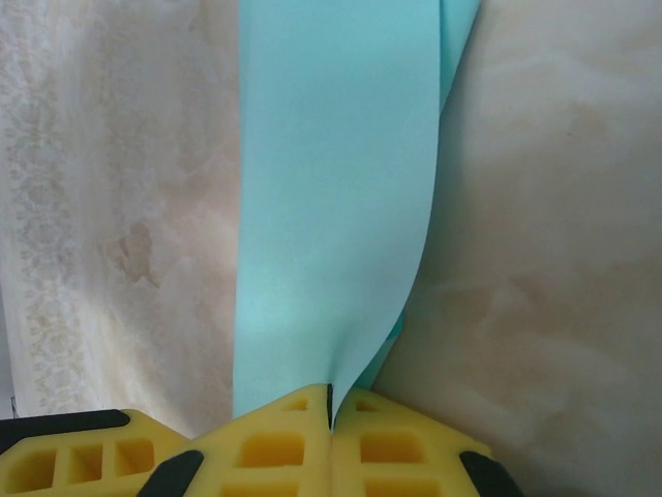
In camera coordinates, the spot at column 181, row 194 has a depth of 14 centimetres.
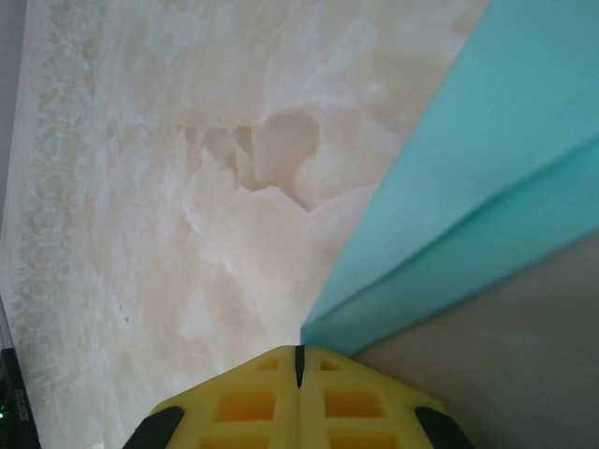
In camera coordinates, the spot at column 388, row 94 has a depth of 9 centimetres.
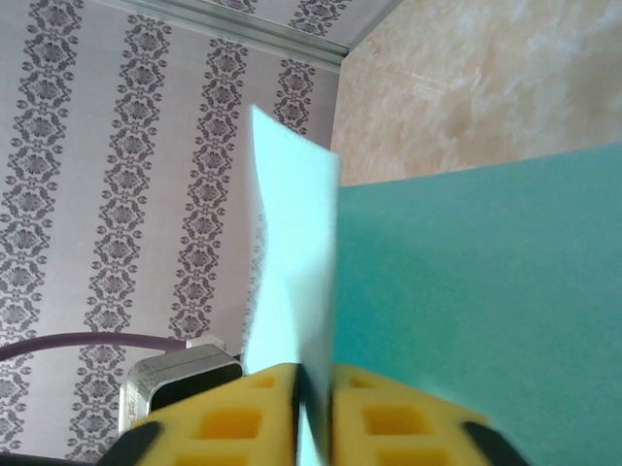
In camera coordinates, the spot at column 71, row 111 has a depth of 61 centimetres.
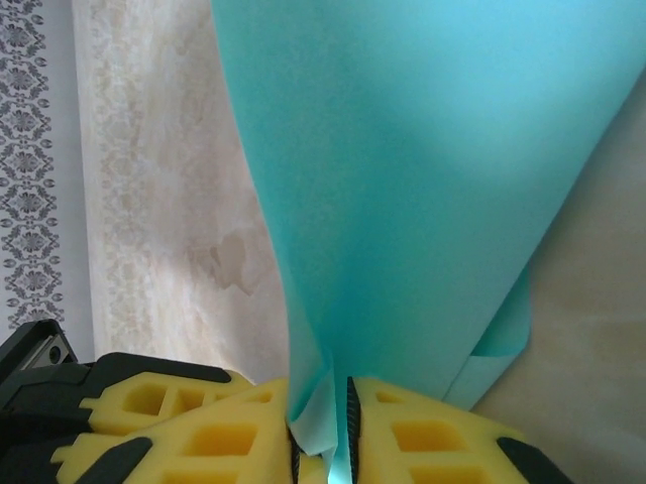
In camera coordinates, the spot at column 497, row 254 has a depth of 8 centimetres.
